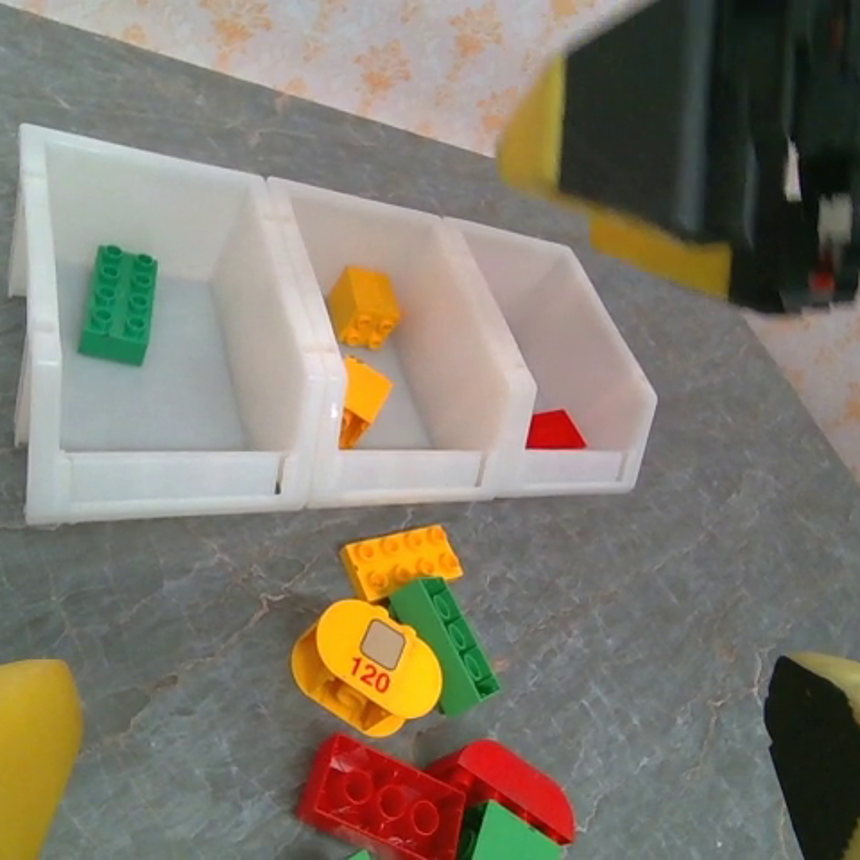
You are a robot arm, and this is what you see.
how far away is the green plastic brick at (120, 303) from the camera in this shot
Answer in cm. 36.5
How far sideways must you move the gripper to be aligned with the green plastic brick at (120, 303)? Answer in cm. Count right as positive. -15.5
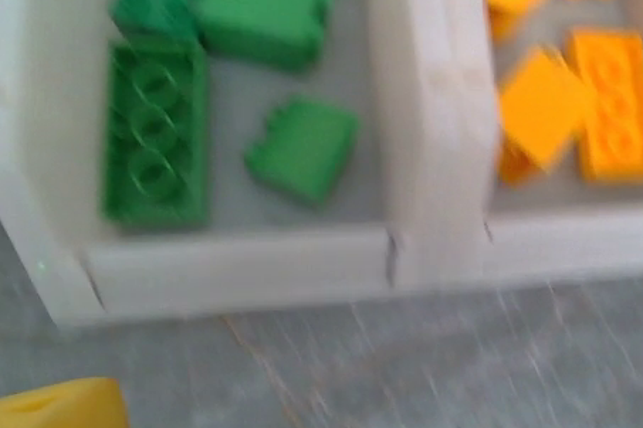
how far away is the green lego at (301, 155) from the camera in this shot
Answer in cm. 19.4
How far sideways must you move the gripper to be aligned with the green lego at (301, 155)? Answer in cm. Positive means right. -3.2
